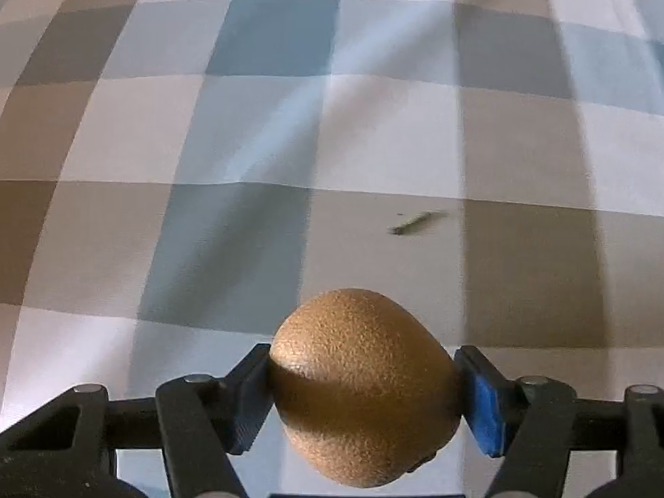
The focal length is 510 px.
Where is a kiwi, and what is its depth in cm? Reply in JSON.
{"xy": [365, 393], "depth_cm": 11.9}
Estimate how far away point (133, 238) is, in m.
0.203
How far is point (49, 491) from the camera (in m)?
0.054
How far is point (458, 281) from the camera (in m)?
0.200
